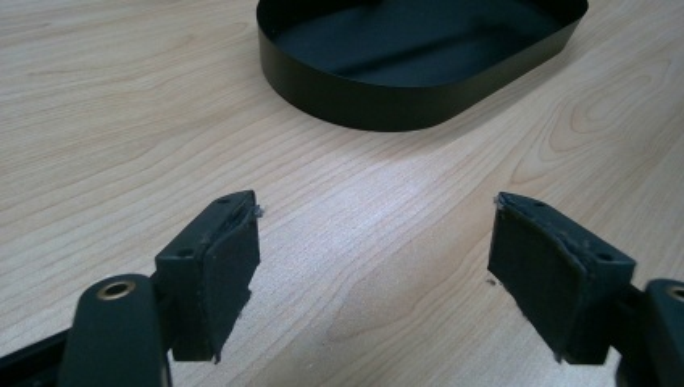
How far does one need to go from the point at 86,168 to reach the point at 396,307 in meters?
0.157

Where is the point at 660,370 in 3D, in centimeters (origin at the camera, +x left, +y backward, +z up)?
(-4.8, -5.3, -2.7)

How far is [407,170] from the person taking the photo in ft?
0.616

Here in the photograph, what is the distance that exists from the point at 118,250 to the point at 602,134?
0.920 ft

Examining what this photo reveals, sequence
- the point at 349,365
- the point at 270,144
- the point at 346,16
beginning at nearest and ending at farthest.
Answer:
the point at 349,365
the point at 270,144
the point at 346,16

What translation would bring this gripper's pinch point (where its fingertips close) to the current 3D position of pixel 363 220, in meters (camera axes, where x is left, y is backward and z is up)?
(-0.001, -0.051, -0.005)

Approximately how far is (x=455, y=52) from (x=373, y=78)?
3.18 inches

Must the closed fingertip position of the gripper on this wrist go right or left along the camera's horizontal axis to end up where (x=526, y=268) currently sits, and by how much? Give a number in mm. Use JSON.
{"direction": "right", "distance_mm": 35}

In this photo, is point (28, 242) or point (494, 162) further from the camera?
point (494, 162)

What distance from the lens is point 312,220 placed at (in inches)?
6.37

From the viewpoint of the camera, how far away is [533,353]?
0.439 ft

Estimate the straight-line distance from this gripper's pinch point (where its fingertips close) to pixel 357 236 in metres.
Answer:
0.047

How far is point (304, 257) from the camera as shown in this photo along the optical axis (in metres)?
0.150

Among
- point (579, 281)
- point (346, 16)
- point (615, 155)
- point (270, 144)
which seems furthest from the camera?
point (346, 16)

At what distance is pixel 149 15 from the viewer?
261 millimetres

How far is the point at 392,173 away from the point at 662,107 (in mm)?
225

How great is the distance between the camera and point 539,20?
0.323 m

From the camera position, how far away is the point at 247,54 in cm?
24.2

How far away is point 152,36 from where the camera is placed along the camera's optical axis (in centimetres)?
24.4

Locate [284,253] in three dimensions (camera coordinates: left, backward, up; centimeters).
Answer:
(2.5, -15.0, -2.6)

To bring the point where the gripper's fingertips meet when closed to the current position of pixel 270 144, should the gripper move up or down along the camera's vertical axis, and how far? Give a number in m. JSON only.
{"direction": "up", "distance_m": 0.034}

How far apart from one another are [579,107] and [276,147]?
0.212 m

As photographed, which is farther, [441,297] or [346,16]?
[346,16]

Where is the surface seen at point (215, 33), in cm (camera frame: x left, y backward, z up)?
(9.3, -25.5, 11.8)

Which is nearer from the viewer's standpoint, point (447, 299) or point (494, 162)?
point (447, 299)

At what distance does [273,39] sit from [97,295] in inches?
8.88

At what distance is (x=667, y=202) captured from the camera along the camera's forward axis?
0.632 ft
